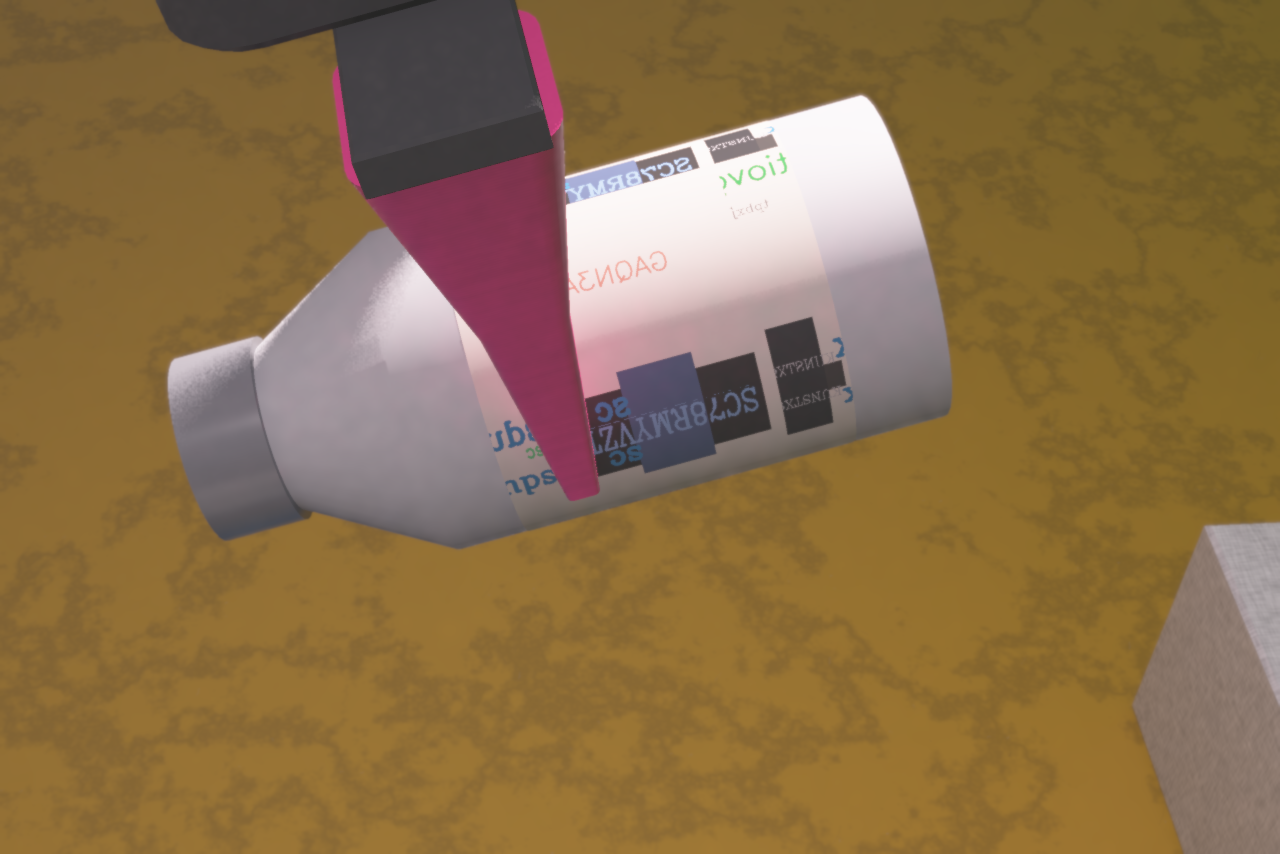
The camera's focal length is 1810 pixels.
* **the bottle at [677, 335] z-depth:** 26.0 cm
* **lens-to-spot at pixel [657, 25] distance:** 245.9 cm
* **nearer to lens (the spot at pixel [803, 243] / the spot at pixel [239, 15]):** the spot at pixel [239, 15]
